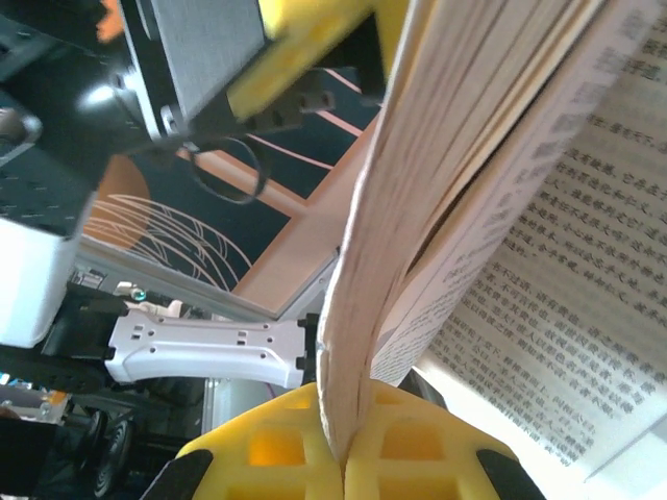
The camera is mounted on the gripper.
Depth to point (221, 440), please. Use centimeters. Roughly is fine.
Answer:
7cm
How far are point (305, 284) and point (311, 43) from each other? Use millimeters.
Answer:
711mm
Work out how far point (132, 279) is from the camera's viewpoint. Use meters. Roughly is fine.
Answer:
0.69m
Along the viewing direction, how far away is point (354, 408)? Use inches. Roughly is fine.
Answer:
3in
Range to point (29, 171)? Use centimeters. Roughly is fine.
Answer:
21cm
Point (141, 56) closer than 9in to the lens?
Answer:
yes
